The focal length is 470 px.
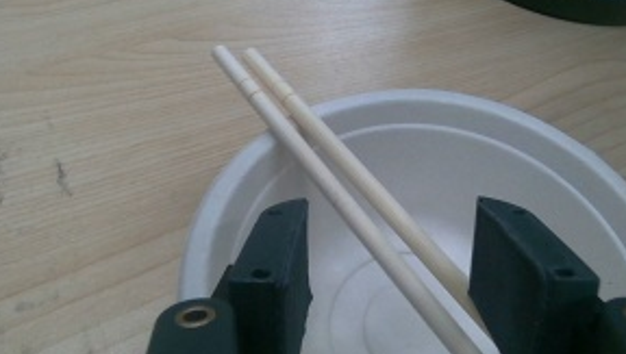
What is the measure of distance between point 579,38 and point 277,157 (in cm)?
21.9

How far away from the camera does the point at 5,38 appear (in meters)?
0.23

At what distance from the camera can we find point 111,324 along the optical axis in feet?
0.50

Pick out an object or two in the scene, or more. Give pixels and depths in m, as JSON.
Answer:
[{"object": "white bowl", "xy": [535, 155], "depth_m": 0.143}]

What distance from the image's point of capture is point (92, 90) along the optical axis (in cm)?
21.4

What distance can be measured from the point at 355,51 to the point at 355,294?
13.3 centimetres

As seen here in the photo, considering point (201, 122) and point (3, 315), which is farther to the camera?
point (201, 122)

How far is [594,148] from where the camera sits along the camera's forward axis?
0.21 m

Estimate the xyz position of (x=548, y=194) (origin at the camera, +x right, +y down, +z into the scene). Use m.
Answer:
(0.074, 0.005, 0.143)

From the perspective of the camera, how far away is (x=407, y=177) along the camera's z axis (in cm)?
15.7

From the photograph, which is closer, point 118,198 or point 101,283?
point 101,283

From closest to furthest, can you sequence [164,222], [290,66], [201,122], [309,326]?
1. [309,326]
2. [164,222]
3. [201,122]
4. [290,66]

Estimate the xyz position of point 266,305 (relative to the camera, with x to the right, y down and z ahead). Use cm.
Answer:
(-0.7, 2.0, 7.1)

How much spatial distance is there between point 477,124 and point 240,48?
0.435 feet

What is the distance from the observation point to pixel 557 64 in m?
0.25

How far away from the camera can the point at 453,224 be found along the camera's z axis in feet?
0.54

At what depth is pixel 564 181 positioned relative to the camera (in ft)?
0.46

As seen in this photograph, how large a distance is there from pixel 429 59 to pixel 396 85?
0.03 metres
